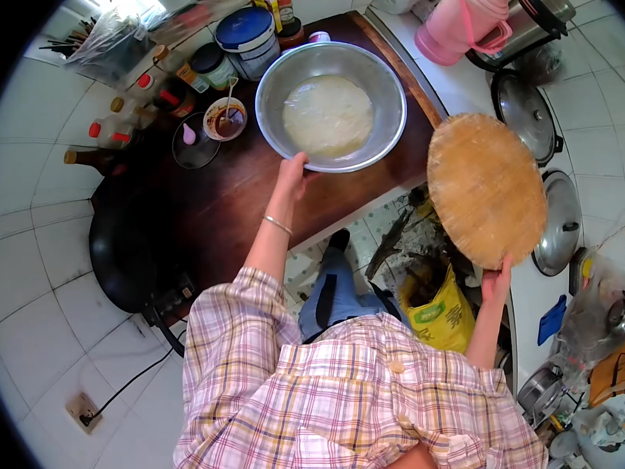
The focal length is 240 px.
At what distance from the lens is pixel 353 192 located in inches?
22.91

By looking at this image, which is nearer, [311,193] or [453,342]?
[311,193]

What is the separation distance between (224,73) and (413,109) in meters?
0.510

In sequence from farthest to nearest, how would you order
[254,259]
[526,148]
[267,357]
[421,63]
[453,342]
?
[453,342] → [421,63] → [526,148] → [254,259] → [267,357]

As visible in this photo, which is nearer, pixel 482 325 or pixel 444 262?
pixel 482 325

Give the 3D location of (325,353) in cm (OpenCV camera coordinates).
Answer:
(1.2, 12.9, 23.9)

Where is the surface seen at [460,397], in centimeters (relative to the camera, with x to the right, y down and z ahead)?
(15.3, 17.3, 17.3)

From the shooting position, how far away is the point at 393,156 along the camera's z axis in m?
0.568

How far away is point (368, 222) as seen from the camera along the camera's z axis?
1362 mm

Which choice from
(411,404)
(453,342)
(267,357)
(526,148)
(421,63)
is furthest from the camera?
(453,342)

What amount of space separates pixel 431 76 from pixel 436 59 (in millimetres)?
73

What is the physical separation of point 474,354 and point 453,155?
0.432 meters

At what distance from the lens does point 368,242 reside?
4.559 ft

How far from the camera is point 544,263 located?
571 millimetres

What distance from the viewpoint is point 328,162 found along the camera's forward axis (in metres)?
0.522

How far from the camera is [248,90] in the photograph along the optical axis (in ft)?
1.755

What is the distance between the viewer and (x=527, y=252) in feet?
1.337

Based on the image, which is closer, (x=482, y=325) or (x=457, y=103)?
(x=482, y=325)

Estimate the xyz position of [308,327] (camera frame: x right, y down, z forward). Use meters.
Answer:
(-0.013, 0.212, 0.524)

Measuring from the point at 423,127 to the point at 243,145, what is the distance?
0.485 metres

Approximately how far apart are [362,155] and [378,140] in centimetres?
5.5

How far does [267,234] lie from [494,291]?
0.485m

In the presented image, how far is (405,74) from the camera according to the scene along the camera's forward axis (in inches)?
20.74
